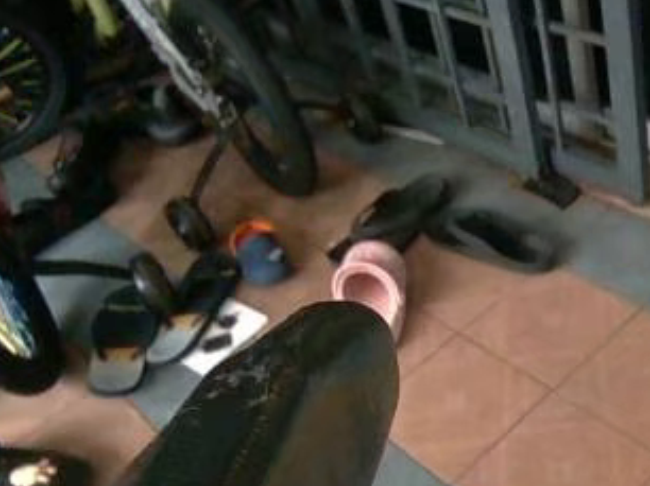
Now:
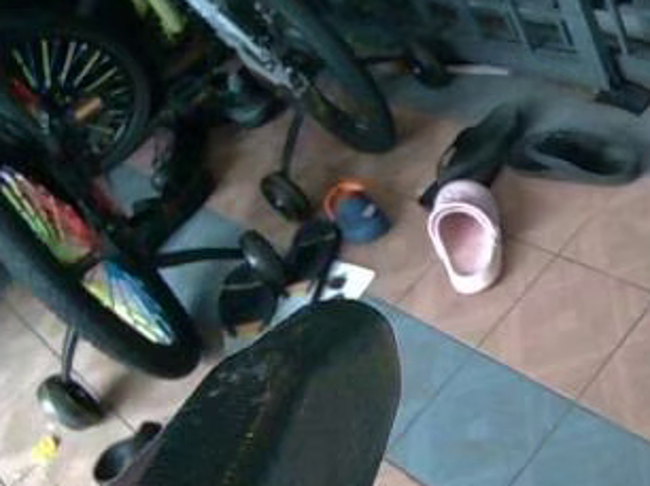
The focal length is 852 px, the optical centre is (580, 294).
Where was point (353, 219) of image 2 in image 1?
[256, 260]
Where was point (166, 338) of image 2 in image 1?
[26, 350]
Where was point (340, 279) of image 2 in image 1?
[232, 318]
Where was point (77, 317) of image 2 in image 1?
out of view
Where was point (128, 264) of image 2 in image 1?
[1, 264]
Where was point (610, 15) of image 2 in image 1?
[551, 109]
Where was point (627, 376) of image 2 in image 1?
[507, 468]
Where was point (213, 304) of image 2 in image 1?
[87, 322]
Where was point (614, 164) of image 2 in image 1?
[531, 253]
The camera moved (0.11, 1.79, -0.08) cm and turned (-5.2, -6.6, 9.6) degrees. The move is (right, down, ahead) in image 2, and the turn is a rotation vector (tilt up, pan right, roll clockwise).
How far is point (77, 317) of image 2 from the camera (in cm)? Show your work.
In image 1: out of view, so can't triangulate
Depth by eye: about 103.9 cm
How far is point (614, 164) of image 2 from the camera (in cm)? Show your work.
In image 1: (531, 253)
Lens distortion: small
With the camera's turn undone = (531, 253) rotated by (5.2, 6.6, -9.6) degrees = (616, 176)
Parallax in y = 176 - 164 = 12 px
Pixels from centre = 176 - 294 = -118 px
Depth = (focal length * move down - pixels from centre * move ahead) / parallax = (852 * 1.79 - (-118) * (-0.08)) / 12 = (1525.08 - 9.44) / 12 = 1515.64 / 12 = 126.3 cm
